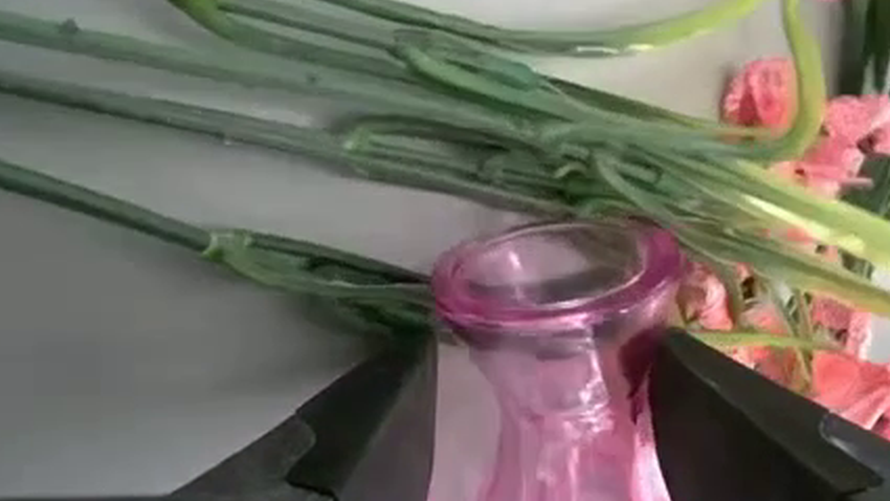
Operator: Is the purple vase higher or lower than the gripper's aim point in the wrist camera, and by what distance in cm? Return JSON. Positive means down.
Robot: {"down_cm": -1.3}
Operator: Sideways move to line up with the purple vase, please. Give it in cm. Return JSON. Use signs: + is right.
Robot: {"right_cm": 0.2}
